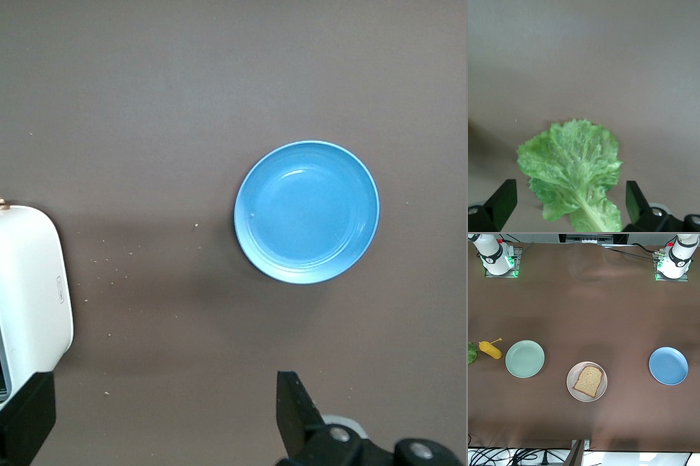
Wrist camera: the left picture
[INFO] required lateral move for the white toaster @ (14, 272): Left
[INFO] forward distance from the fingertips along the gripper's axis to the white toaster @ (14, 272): 0.231 m
